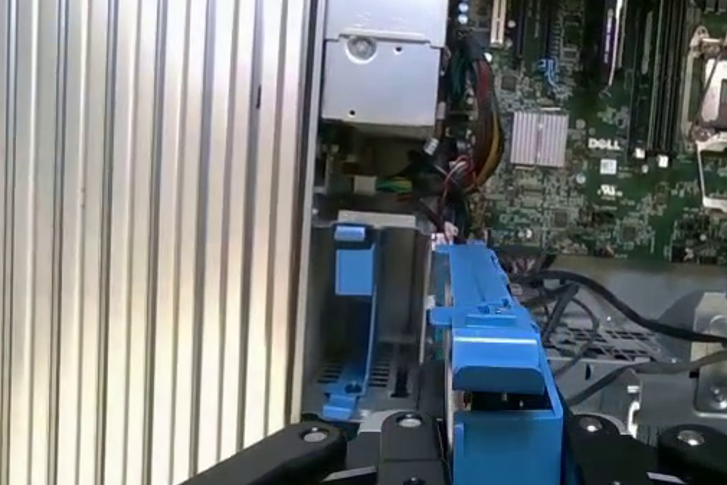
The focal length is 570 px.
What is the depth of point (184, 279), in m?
0.492
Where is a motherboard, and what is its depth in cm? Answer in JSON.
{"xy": [660, 45], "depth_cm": 46.7}
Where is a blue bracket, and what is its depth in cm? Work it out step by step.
Location: (356, 241)
Opposite edges: (346, 418), (358, 226)
Size in the image = √((358 − 346)² + (418 − 226)²) = 192 px
Real size ≈ 11.2 cm
Depth = focal length × real size ÷ size in the image = 570 × 11.2 ÷ 192 = 33.2 cm
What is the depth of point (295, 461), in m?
0.100
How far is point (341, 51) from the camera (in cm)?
31.5
